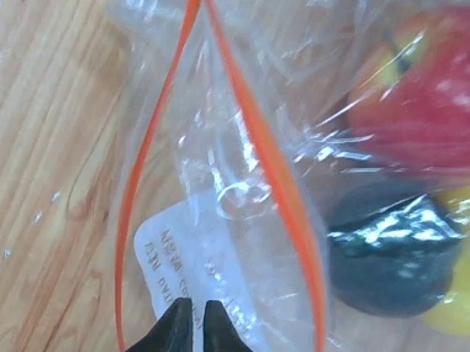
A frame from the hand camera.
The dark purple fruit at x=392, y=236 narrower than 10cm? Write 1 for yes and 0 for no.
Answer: 1
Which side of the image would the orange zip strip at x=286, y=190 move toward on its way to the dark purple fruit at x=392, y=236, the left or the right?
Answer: right
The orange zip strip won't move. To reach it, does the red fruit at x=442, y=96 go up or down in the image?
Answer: down
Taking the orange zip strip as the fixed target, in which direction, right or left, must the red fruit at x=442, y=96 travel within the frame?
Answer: left
